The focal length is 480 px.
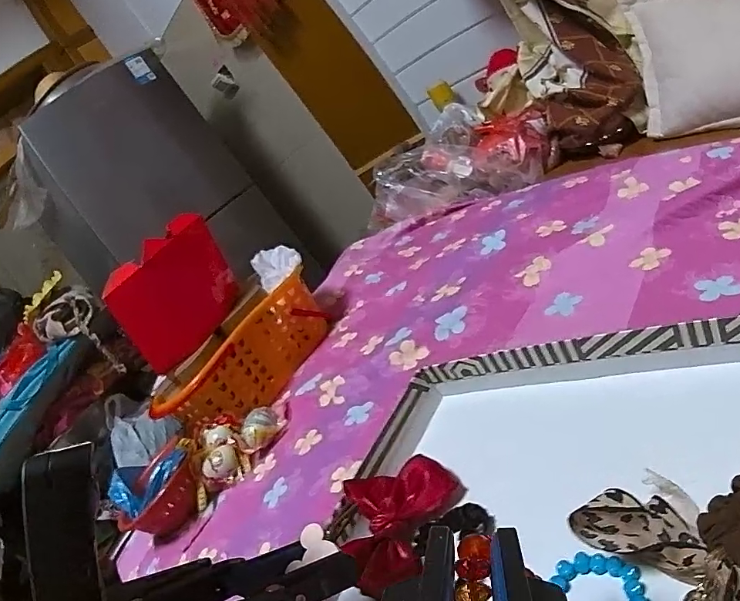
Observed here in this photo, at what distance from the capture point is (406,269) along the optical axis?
0.793 metres

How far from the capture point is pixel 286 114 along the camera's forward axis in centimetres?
166.2

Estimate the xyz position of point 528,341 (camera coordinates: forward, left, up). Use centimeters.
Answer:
(40.4, -14.0, -3.4)

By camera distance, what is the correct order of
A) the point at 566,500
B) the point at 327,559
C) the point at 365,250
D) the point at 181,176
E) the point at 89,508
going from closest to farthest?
1. the point at 89,508
2. the point at 327,559
3. the point at 566,500
4. the point at 365,250
5. the point at 181,176

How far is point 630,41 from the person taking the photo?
0.807 metres

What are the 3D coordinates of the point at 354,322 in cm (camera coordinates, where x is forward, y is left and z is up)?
(73.8, 2.4, -3.4)

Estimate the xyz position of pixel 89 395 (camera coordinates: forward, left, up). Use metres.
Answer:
(1.185, 0.817, -0.211)

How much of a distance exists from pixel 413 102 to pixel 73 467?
1402 mm

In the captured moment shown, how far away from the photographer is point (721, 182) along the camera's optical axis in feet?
1.283

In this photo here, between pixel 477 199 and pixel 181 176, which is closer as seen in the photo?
pixel 477 199

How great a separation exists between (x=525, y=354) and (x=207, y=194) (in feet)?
4.595

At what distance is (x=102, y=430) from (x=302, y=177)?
1.138 m

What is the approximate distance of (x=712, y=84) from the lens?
24.96 inches

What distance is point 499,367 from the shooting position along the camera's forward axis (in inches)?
13.92

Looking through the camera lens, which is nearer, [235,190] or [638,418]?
[638,418]

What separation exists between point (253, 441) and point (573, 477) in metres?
0.417

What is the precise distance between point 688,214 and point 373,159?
126.6 centimetres

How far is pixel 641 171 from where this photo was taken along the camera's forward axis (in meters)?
0.560

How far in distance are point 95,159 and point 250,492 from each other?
1.241 meters

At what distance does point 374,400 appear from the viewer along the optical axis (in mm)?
495

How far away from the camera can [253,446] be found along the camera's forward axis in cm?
56.1

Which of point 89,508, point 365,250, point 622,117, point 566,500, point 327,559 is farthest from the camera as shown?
point 365,250

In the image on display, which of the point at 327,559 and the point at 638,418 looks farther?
the point at 638,418
